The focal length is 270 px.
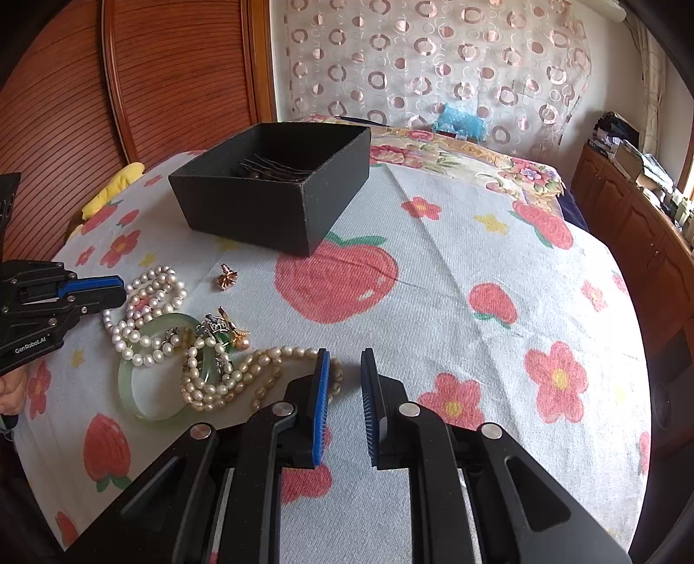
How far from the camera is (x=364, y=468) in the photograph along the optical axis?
3.82 inches

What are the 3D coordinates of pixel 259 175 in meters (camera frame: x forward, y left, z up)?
(0.238, 0.086, 0.117)

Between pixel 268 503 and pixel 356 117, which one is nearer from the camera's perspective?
pixel 268 503

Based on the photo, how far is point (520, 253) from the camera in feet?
0.598

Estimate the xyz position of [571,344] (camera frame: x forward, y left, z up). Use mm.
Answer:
(128, -150, -34)

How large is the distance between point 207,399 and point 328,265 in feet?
0.360

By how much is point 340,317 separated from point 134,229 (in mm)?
253

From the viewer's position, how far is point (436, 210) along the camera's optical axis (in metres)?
0.216

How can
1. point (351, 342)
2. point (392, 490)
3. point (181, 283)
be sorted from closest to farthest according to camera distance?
point (392, 490), point (351, 342), point (181, 283)

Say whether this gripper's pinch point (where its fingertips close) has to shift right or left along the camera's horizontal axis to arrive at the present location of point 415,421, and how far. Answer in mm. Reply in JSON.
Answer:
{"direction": "right", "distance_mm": 20}

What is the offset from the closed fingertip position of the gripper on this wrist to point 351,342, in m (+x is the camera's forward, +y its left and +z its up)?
(0.008, -0.002, 0.011)

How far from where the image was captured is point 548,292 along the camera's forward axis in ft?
0.512

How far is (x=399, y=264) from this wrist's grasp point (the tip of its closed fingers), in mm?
78

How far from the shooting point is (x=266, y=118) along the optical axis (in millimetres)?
1782

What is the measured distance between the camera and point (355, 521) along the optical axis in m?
0.081

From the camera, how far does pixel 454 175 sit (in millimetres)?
861

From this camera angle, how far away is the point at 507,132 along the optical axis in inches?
54.64

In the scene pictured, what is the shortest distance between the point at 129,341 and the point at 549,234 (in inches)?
13.89

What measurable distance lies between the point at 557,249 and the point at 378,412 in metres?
0.231

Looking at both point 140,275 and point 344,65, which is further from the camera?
point 344,65

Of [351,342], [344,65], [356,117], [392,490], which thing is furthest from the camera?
[356,117]

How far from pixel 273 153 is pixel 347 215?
125 millimetres

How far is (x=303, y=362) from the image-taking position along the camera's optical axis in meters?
0.128

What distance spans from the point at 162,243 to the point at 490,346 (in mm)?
268

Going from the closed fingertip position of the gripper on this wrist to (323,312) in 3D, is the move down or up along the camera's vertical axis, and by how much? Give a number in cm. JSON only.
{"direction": "up", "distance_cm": 2.5}

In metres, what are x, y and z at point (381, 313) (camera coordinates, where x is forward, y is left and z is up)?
(0.149, -0.020, -0.012)

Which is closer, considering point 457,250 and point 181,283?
point 181,283
